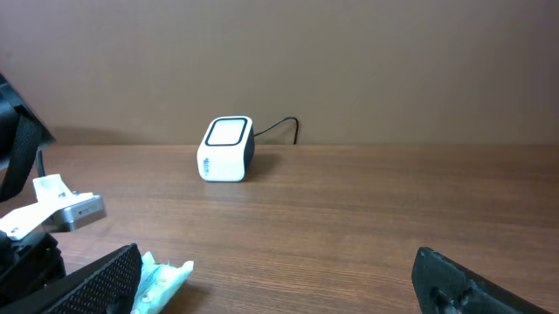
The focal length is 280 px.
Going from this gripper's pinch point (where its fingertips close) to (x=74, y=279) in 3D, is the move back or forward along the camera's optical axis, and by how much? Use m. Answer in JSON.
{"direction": "back", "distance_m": 0.027}

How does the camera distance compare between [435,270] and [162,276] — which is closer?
[435,270]

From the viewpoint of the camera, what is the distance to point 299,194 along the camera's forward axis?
0.460 m

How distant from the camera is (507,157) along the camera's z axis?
0.503m

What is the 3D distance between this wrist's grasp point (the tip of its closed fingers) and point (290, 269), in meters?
0.250

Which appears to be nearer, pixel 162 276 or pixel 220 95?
pixel 162 276

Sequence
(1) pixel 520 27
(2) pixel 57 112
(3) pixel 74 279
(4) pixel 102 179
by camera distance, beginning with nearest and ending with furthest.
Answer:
(3) pixel 74 279 < (1) pixel 520 27 < (4) pixel 102 179 < (2) pixel 57 112

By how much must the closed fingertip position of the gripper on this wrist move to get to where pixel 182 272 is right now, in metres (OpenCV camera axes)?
(-0.098, 0.086, 0.198)

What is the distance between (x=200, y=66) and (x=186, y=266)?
17.71 inches

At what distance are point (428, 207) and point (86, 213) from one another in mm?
418

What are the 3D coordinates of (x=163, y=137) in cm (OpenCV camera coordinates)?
(-28.9, -4.8, 72.3)

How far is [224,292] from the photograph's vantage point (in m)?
0.304

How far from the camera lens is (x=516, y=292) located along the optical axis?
0.272 m

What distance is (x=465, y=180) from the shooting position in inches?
17.75

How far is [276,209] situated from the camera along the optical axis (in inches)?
16.89

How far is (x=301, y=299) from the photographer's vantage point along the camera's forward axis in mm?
288

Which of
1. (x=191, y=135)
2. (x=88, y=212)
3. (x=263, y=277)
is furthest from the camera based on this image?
(x=191, y=135)

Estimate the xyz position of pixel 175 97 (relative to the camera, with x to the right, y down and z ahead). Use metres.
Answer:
(-0.239, -0.138, 0.663)

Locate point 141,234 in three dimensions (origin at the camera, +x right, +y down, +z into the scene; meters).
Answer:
(-0.196, 0.113, 0.408)

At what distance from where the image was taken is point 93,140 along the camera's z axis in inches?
30.71

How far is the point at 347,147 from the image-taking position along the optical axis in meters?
0.604

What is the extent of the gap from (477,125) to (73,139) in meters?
0.996

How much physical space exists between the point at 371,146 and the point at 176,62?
0.461 metres

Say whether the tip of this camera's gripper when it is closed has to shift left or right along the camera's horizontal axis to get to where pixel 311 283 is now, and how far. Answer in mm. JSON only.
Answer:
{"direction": "right", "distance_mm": 37}

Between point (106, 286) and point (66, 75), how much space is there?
2.698ft

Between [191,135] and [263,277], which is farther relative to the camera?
[191,135]

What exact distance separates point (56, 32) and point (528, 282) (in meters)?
0.946
